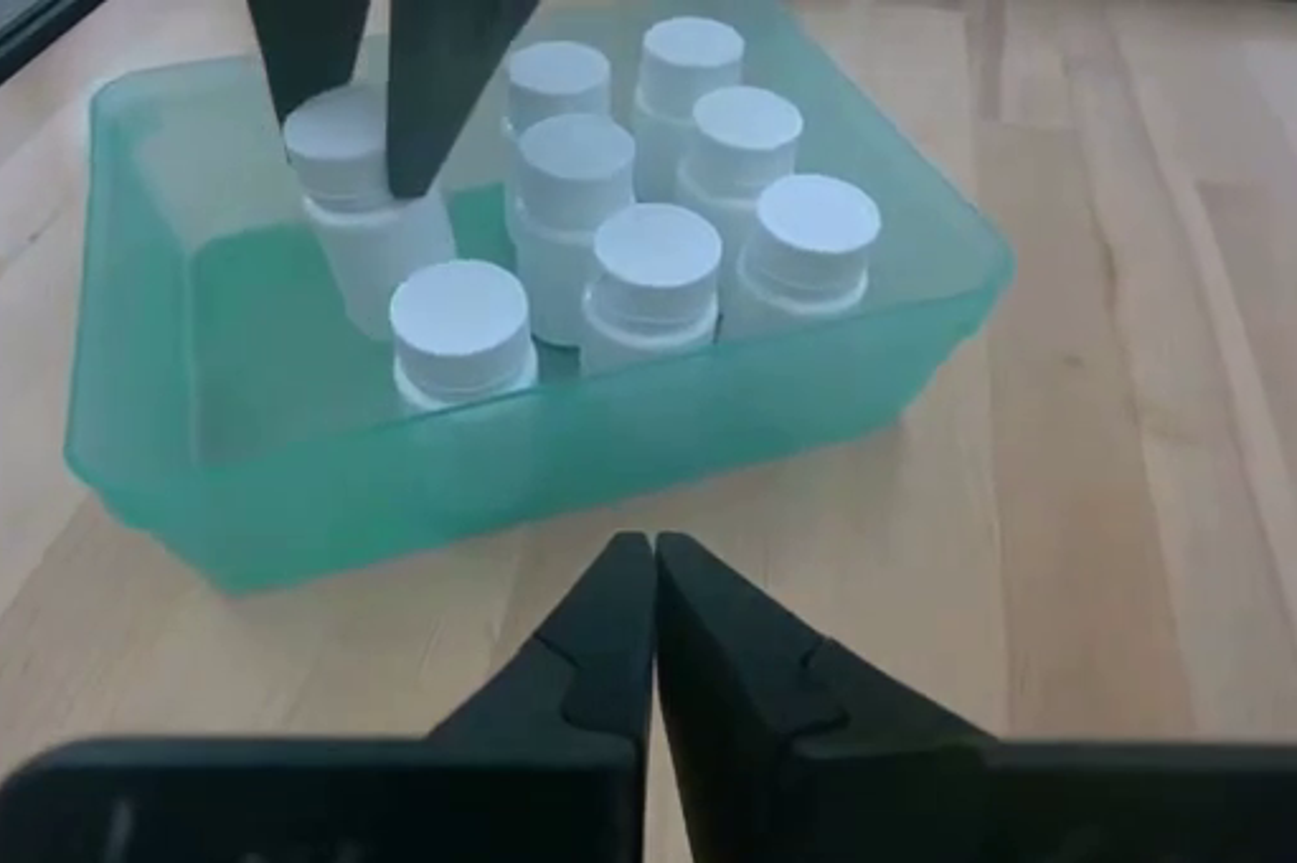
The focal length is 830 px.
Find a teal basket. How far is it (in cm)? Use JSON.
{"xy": [229, 379], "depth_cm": 29.0}
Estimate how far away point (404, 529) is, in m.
0.24
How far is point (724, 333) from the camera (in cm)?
27.7
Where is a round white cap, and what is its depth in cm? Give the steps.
Position in the image: (691, 46)
Edge pixels: (643, 62), (738, 74)
Size in the image = √((738 − 643)² + (74 − 62)²) = 96 px
Actual size ≈ 3.4 cm
Depth = focal length × actual size / size in the image = 830 × 3.4 / 96 = 29.4 cm
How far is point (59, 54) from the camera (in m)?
0.43
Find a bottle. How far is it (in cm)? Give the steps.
Position in the image: (800, 283)
Edge pixels: (745, 246), (865, 286)
Size in the image = √((865 − 745)² + (286 − 246)²) = 126 px
Actual size ≈ 3.7 cm
Depth = focal length × actual size / size in the image = 830 × 3.7 / 126 = 24.4 cm
